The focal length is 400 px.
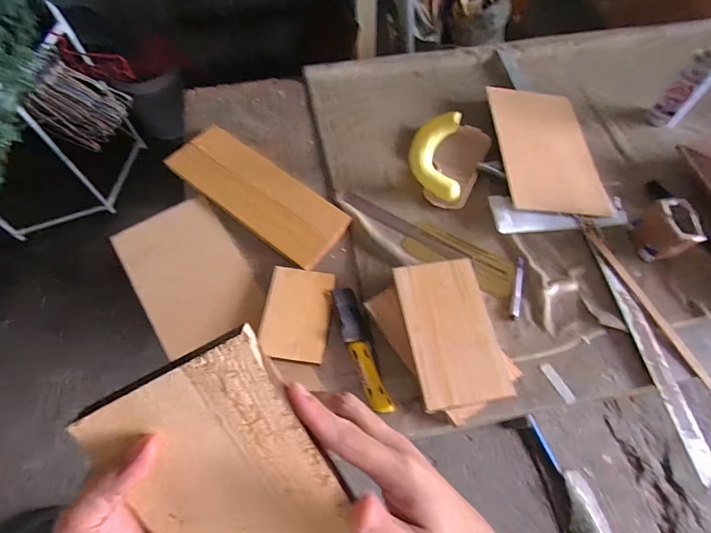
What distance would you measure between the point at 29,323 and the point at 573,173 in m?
1.911

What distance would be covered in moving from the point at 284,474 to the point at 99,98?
164.3cm

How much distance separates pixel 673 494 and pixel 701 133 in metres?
1.103

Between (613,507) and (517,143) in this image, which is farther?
(613,507)

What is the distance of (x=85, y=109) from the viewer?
1.387 meters

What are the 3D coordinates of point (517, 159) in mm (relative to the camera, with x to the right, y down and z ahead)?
(345, -227, 862)

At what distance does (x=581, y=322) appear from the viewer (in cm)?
73.5

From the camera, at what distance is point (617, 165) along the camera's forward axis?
91.9 cm

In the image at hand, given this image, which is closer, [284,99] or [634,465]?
[284,99]

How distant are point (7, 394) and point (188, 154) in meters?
1.317

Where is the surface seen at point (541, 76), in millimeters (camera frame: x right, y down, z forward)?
(482, -494, 1048)

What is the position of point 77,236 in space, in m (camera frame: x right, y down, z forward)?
(-1.110, -0.119, 1.611)

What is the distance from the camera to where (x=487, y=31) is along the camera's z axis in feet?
5.104

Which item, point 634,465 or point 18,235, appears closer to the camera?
point 634,465

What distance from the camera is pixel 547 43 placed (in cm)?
112.3

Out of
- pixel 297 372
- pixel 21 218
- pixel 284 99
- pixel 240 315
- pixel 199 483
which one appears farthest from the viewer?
pixel 21 218

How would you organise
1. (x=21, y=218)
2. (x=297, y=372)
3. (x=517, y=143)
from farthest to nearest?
(x=21, y=218) > (x=517, y=143) > (x=297, y=372)

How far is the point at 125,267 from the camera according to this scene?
0.762 meters

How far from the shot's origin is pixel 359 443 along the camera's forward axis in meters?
0.249

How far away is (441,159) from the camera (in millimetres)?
877

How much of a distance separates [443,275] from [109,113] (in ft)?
4.552

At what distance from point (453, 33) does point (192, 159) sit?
1.253 metres

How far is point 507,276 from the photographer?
2.531 feet
